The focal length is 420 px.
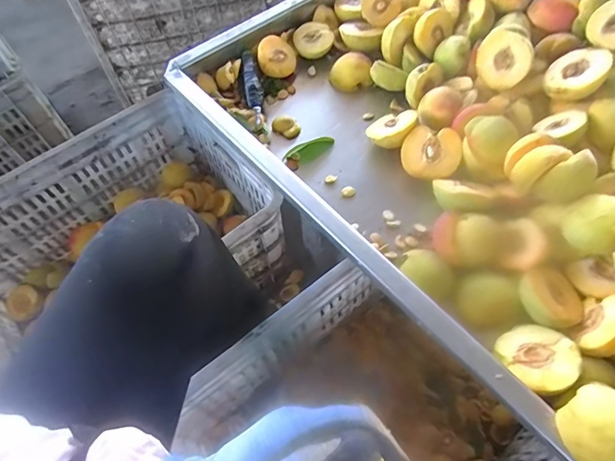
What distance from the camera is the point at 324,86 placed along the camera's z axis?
23.90 inches

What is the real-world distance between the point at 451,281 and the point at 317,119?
284 millimetres

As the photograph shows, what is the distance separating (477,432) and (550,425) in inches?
17.05

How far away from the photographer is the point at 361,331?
76.7cm

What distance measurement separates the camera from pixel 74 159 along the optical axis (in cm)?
75.9

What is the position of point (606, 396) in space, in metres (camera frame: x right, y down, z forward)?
(0.221, 0.122, 0.308)

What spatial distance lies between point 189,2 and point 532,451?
87.1cm

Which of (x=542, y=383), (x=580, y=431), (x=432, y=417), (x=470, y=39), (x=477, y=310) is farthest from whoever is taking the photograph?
(x=432, y=417)

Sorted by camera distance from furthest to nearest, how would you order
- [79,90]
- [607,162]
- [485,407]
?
[79,90] → [485,407] → [607,162]

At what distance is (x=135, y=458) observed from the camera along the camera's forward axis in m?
0.24

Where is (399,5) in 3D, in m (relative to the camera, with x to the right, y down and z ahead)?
(0.133, -0.325, 0.604)

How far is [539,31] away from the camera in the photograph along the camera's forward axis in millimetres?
538

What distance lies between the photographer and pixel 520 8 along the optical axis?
53.9cm

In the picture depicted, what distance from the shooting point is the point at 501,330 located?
0.39m

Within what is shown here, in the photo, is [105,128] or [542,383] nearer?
[542,383]

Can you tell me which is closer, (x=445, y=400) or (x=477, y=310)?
(x=477, y=310)

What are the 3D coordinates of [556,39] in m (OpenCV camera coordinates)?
(0.303, -0.233, 0.508)

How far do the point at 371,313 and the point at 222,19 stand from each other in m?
0.61

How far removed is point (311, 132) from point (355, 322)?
387mm

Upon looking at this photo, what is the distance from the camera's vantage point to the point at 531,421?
0.32 metres

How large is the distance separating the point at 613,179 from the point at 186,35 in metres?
0.70

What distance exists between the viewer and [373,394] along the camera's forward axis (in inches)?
26.21

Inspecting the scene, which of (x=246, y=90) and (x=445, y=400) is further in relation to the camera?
(x=445, y=400)
